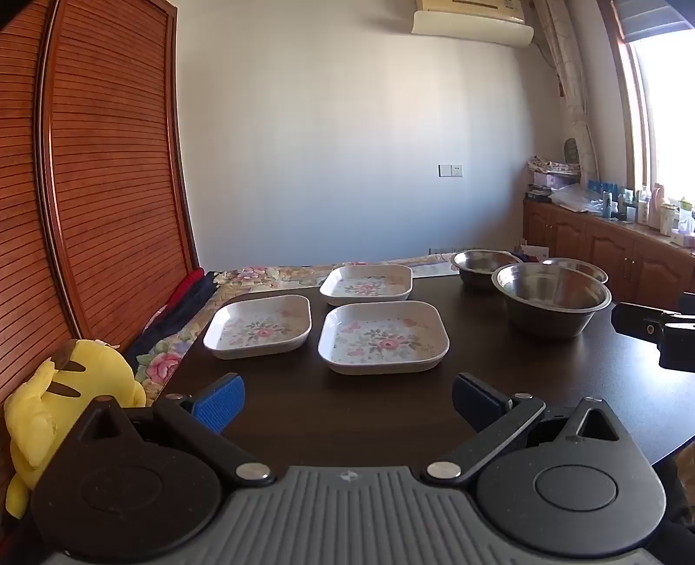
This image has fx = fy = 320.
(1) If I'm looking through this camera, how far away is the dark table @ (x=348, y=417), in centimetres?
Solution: ~28.1 cm
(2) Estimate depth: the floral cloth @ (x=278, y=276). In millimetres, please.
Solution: ~1461 mm
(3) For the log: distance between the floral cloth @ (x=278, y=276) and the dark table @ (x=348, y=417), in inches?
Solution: ~49.0 in
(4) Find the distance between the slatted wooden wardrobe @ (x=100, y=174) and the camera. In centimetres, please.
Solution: ~68.3 cm
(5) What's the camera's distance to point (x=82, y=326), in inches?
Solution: ~24.6 in
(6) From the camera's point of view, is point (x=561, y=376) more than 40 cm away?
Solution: no
